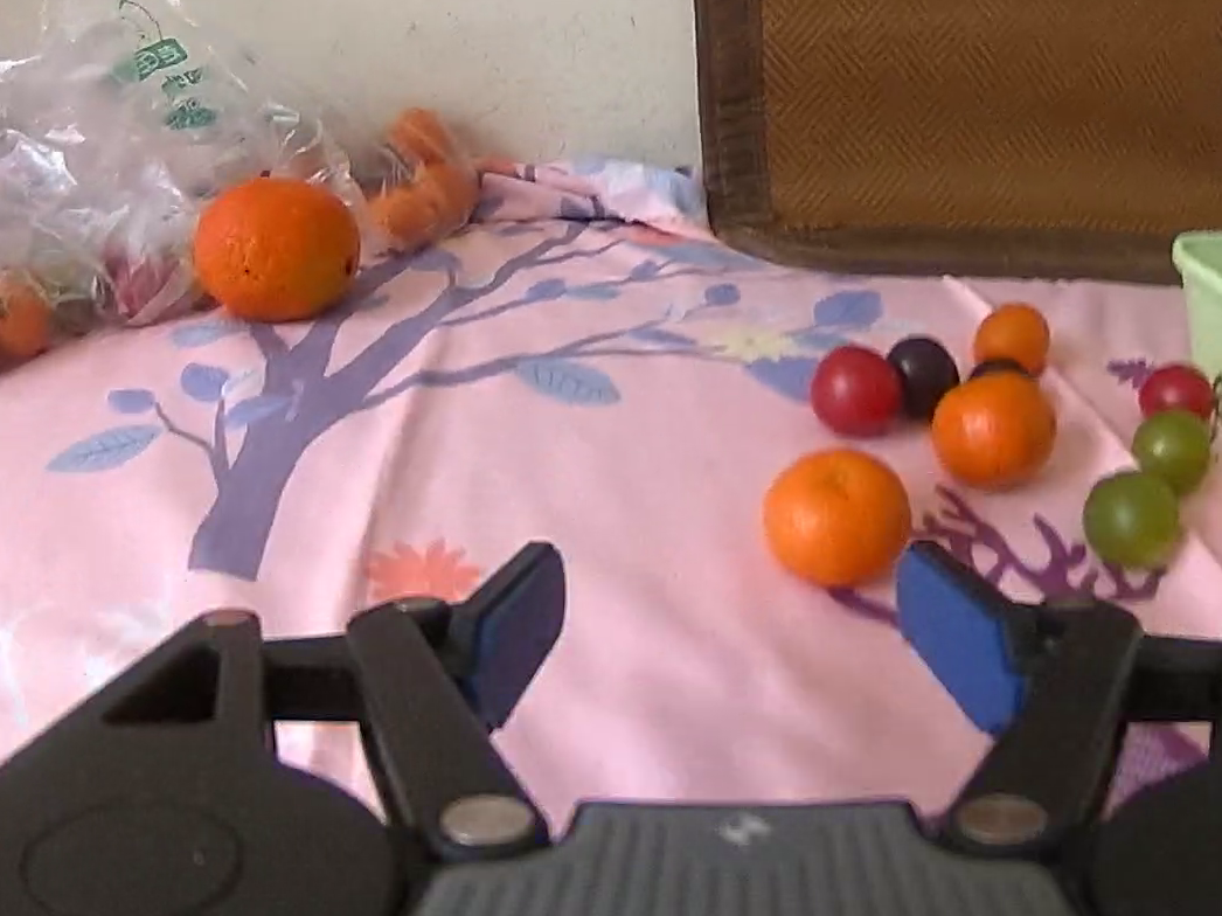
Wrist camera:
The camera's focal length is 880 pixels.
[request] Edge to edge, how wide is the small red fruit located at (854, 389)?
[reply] about 3.1 cm
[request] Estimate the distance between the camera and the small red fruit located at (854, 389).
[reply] about 27.8 cm
